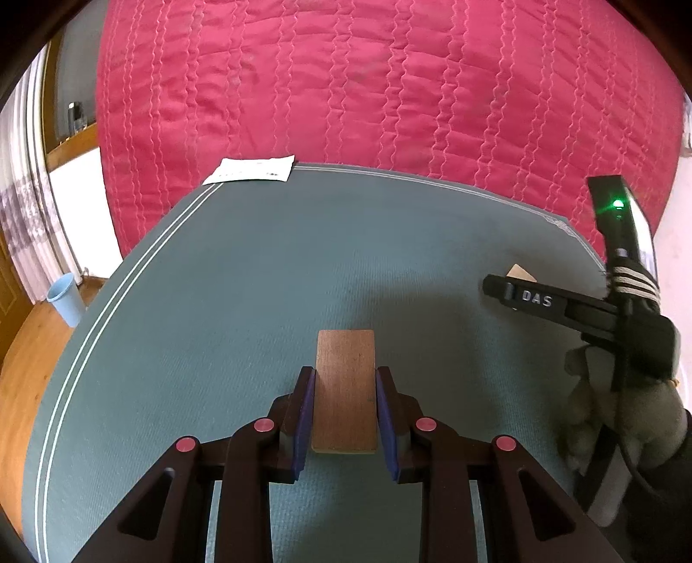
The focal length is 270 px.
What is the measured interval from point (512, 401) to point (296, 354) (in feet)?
0.524

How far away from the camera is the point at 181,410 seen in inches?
5.30

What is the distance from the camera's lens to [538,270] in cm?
28.5

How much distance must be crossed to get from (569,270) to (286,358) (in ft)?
1.346

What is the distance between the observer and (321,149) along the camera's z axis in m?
0.438

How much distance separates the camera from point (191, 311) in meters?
0.190

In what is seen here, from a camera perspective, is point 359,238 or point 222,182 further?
point 222,182

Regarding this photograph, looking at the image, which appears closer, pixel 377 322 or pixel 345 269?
pixel 377 322

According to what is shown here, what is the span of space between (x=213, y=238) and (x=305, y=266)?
0.390 ft

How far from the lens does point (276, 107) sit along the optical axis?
382 mm

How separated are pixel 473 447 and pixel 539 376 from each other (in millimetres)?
155

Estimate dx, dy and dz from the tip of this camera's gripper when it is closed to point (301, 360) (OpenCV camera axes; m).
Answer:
(-0.030, 0.003, 0.042)

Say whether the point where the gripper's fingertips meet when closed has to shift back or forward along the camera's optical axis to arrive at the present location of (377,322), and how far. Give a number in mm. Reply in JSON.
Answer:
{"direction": "forward", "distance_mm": 70}

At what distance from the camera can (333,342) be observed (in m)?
0.131

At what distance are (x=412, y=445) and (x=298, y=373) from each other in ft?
0.341

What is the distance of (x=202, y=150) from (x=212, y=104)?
0.335 ft

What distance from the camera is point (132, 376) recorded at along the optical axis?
0.465ft

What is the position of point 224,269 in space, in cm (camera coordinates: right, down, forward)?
(-11.4, -3.2, 22.8)

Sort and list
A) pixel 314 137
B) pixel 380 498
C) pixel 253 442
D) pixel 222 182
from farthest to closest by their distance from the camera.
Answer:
pixel 314 137 > pixel 222 182 > pixel 380 498 > pixel 253 442

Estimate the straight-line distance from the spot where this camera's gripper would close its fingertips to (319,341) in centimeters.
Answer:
2.2

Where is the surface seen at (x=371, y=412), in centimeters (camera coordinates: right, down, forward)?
(1.0, 4.7, 10.9)

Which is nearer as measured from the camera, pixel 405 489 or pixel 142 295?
pixel 405 489

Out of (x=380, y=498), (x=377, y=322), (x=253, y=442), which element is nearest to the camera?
(x=253, y=442)

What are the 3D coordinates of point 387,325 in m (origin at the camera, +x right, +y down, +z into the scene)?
(0.030, 0.016, 0.200)

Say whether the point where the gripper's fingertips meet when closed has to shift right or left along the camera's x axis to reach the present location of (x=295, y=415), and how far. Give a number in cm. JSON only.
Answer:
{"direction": "left", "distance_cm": 1.8}

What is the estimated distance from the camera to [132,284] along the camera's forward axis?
203 mm

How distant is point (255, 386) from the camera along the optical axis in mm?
155
